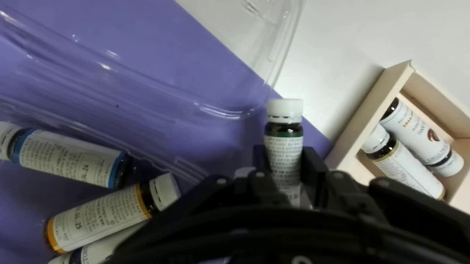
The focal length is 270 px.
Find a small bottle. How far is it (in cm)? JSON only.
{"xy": [87, 223], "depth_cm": 15.8}
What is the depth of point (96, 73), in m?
0.19
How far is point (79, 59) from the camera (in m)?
0.19
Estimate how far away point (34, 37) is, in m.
0.18
